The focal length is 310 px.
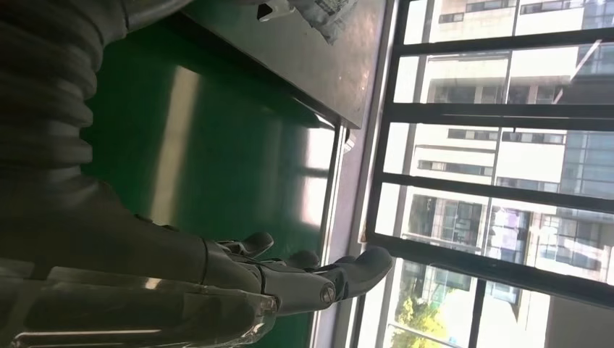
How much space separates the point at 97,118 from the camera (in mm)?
269

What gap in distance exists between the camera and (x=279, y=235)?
1.788 ft
